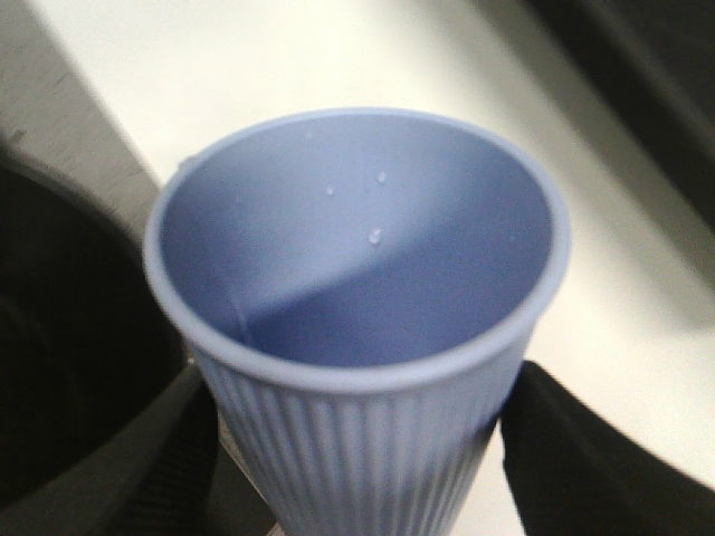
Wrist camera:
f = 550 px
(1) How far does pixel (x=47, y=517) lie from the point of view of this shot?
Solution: 7.2 cm.
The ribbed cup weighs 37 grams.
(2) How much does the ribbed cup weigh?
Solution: 37 grams
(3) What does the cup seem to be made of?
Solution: It seems to be made of plastic.
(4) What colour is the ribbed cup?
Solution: Light lavender-blue
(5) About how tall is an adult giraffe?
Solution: An adult giraffe is usually about 4.5 to 5.5 metres tall.
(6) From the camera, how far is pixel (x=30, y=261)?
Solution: 25.0 cm.
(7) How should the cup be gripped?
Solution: Gently around the sides, without squeezing hard
